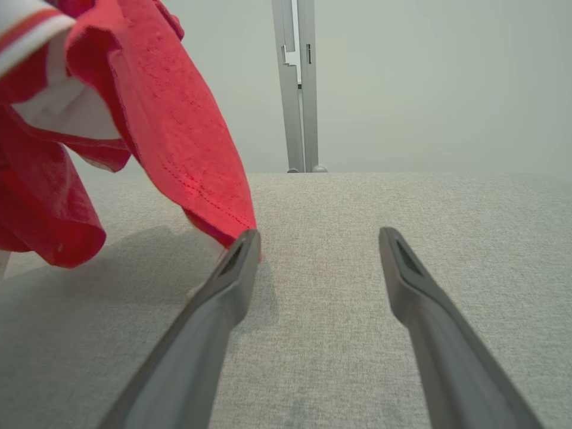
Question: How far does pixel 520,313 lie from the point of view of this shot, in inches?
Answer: approx. 7.6 inches

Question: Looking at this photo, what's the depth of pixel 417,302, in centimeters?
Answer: approx. 7.4 centimeters

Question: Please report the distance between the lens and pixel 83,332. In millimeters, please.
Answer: approx. 213 millimeters

